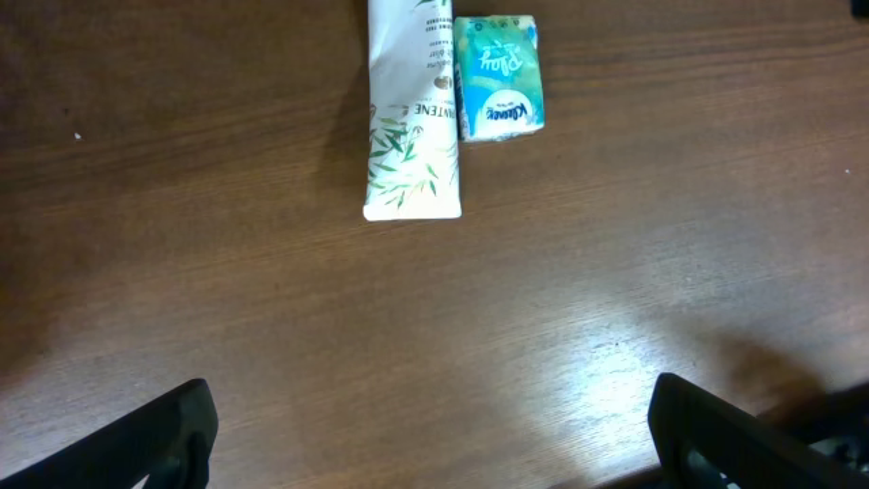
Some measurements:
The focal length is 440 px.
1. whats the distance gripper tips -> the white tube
about 19.6 cm
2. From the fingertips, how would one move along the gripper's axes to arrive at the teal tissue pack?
4.1 cm to the right / 3.8 cm up / 22.7 cm forward
